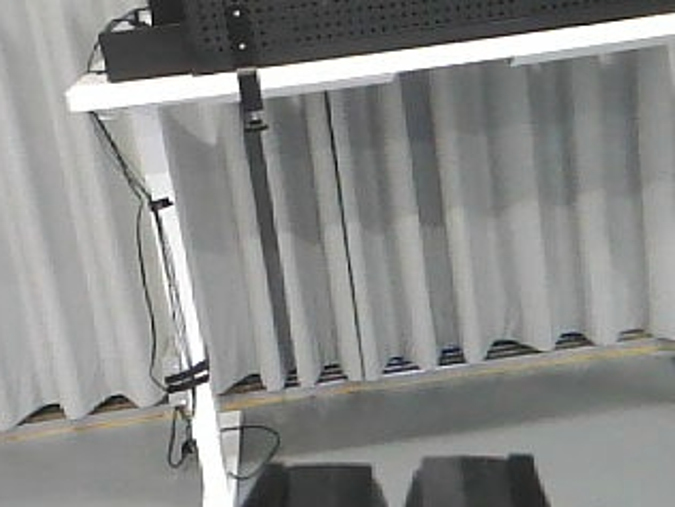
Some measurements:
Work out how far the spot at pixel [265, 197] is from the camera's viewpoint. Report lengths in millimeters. The camera is 2261 mm from the spot at pixel [265, 197].
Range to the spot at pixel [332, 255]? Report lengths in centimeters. Approximately 230.3 cm.
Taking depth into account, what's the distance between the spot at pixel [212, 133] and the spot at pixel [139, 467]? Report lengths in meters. Approximately 0.710 m.
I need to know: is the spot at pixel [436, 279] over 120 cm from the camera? yes
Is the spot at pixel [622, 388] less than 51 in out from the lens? no
